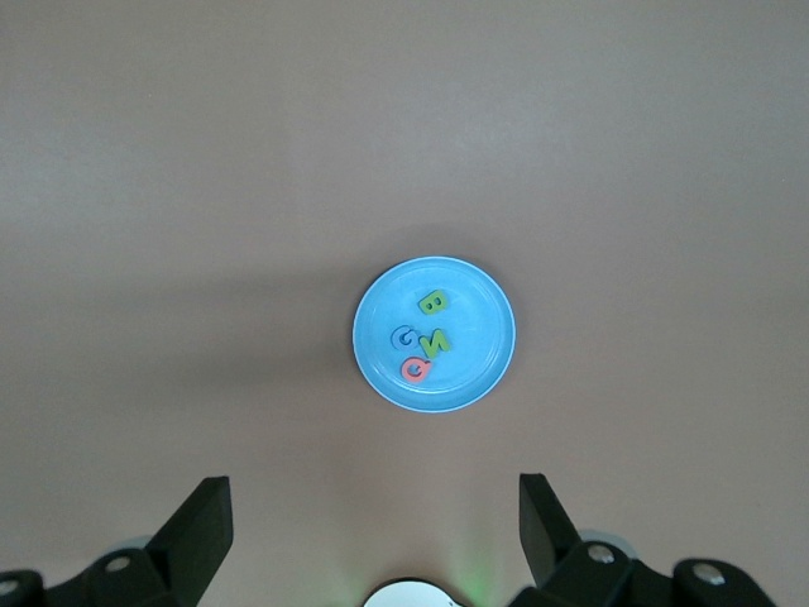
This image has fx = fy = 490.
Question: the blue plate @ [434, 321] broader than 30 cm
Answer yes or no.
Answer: no

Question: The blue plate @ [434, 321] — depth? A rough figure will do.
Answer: 0.61 m

